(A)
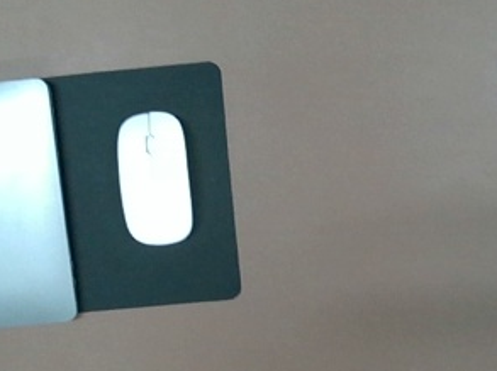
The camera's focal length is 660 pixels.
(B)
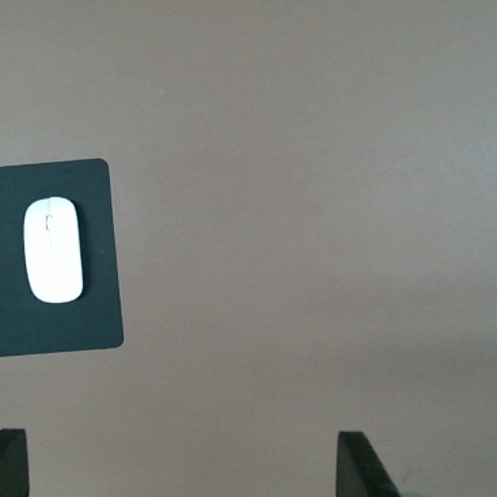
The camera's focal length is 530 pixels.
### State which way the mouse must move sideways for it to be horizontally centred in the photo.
Right

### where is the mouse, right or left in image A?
Left

